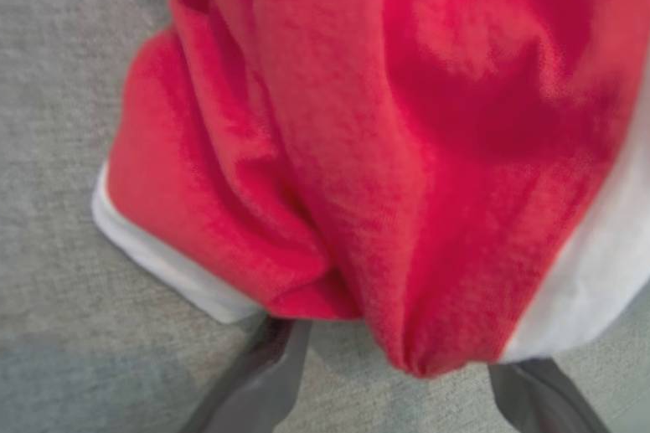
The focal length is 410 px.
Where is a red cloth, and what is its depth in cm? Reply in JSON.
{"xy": [365, 147], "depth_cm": 6.1}
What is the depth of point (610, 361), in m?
0.178
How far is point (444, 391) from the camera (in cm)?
12.3
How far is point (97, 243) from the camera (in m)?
0.077
